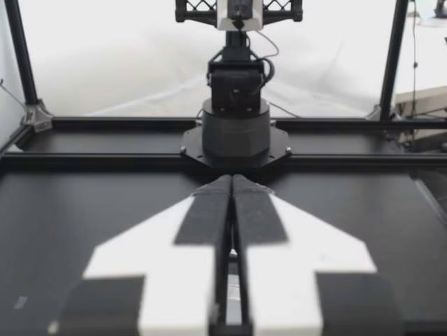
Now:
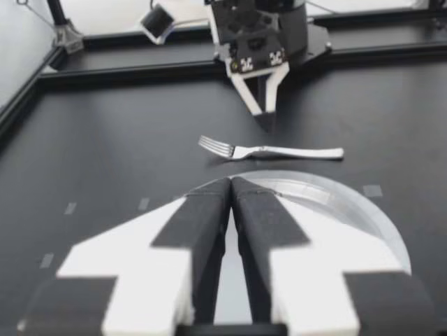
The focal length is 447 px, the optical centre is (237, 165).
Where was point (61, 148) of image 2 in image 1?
[18, 233]
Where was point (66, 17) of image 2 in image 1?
[38, 97]
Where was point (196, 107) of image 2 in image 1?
[159, 200]
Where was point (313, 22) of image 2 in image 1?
[275, 125]
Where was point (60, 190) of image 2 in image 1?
[12, 279]
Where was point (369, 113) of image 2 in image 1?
[323, 219]
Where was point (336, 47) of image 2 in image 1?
[295, 151]
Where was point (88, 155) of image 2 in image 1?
[45, 242]
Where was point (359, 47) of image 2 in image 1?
[316, 153]
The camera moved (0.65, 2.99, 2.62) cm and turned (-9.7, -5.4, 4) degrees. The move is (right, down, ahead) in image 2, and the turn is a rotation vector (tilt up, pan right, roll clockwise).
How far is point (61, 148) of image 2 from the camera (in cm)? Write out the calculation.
In image 1: (18, 233)
Lens distortion: small
Without the rotation = (18, 233) rotated by (9.7, 5.4, -4) degrees = (73, 169)
Parallax in y = 169 − 148 = 21 px
Pixels from centre = 169 − 165 = 4 px
Depth = (focal length × move down − pixels from centre × move ahead) / parallax = (447 × 2.99 − 4 × 2.62) / 21 = (1336.53 − 10.48) / 21 = 1326.05 / 21 = 63.1 cm
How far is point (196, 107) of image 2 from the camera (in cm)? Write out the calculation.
In image 1: (159, 200)
Lens distortion: small
Without the rotation = (159, 200) rotated by (9.7, 5.4, -4) degrees = (202, 128)
Parallax in y = 128 − 107 = 21 px
Pixels from centre = 128 − 165 = -37 px
Depth = (focal length × move down − pixels from centre × move ahead) / parallax = (447 × 2.99 − (-37) × 2.62) / 21 = (1336.53 − (-96.94)) / 21 = 1433.47 / 21 = 68.3 cm
